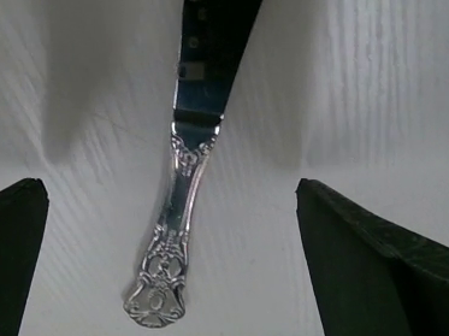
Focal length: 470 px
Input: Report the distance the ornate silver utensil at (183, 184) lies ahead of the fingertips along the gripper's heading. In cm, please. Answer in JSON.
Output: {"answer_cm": 0.5}
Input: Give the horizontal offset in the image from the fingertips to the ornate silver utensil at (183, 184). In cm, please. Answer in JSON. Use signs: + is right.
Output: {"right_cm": 0.4}
